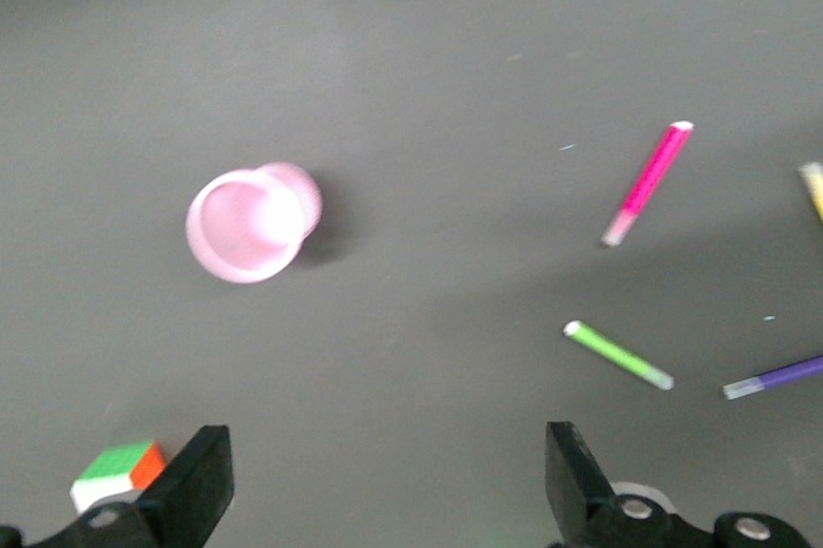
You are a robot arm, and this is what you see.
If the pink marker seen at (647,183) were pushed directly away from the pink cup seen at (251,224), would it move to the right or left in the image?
Right.
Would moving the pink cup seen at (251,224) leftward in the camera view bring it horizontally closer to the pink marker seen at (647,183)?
No.
